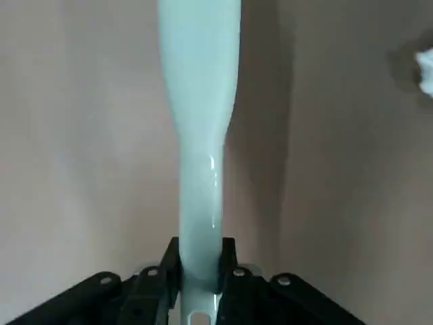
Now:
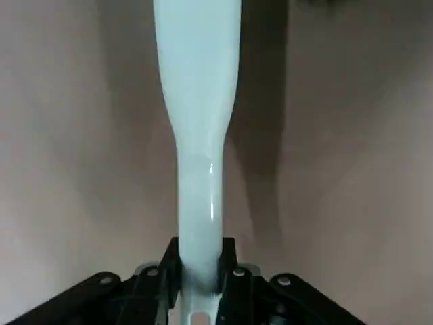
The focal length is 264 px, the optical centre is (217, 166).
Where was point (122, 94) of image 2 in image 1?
[280, 152]
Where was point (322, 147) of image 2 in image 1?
[414, 201]
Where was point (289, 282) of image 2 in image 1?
on the gripper
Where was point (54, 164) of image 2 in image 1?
hidden
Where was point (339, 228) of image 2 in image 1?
[414, 261]
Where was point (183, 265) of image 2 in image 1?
moved
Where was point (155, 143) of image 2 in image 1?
[293, 188]
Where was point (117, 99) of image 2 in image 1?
[275, 155]
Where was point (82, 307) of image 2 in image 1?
on the gripper
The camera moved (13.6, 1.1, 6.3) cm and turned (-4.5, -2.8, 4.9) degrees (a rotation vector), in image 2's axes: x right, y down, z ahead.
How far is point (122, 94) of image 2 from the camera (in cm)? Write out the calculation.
Match in image 1: (280, 152)
Lens distortion: small
Corrected for the turn = (280, 152) rotated by (4.5, 2.8, -4.9) degrees = (292, 125)
Disparity in x = 292 − 122 = 170 px
Pixels from centre = 292 − 217 = 75 px
Depth = (focal length × move right − pixels from centre × move ahead) ÷ disparity = (264 × 13.6 − 75 × 6.3) ÷ 170 = (3590.4 − 472.5) ÷ 170 = 3117.9 ÷ 170 = 18.3 cm
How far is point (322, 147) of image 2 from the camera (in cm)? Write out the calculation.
Match in image 1: (414, 201)
Lens distortion: small
Corrected for the turn = (414, 201) rotated by (4.5, 2.8, -4.9) degrees = (435, 163)
Disparity in x = 435 − 322 = 113 px
Pixels from centre = 435 − 217 = 218 px
Depth = (focal length × move right − pixels from centre × move ahead) ÷ disparity = (264 × 13.6 − 218 × 6.3) ÷ 113 = (3590.4 − 1373.4) ÷ 113 = 2217 ÷ 113 = 19.6 cm
